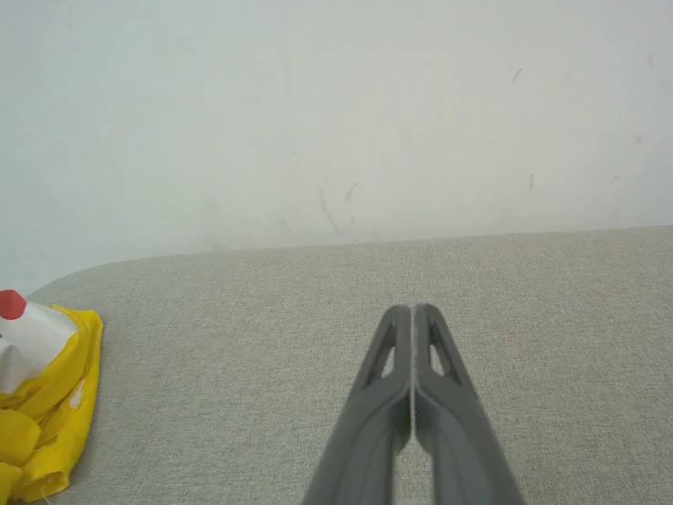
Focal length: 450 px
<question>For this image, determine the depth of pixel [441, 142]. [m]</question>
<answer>0.523 m</answer>
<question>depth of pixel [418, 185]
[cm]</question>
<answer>56.0 cm</answer>
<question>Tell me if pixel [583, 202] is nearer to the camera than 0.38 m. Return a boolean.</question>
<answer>false</answer>
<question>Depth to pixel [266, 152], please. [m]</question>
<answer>0.566 m</answer>
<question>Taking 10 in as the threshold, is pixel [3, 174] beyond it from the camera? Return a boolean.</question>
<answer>true</answer>
